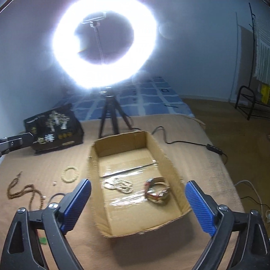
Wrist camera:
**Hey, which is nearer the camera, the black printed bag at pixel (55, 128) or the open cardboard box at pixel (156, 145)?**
the open cardboard box

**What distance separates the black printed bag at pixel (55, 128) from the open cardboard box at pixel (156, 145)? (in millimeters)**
359 millimeters

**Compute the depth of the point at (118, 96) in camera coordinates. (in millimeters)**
868 millimeters

